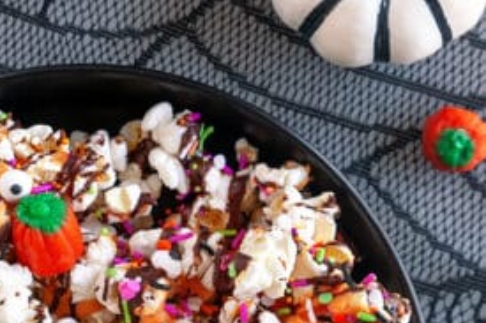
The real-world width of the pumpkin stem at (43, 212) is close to 0.014 m.
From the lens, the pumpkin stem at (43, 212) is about 0.489 m away.
